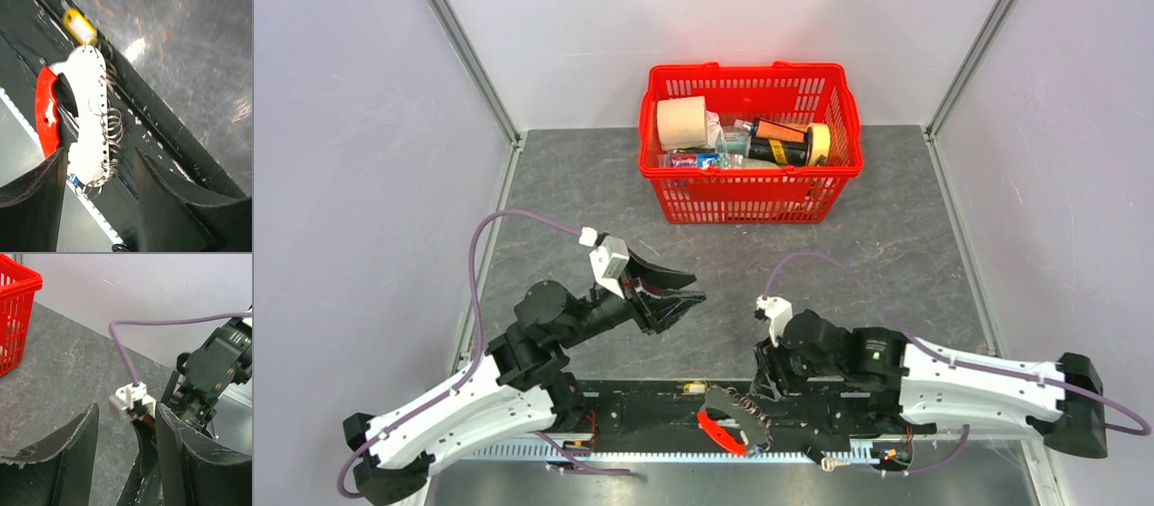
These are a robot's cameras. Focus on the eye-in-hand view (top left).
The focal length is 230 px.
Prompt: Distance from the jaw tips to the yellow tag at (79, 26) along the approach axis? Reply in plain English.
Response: I'd say 6.0 inches.

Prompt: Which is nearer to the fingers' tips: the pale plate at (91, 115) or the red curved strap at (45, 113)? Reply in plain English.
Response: Closest is the pale plate.

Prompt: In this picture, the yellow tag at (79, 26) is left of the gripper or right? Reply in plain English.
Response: Left, I think.

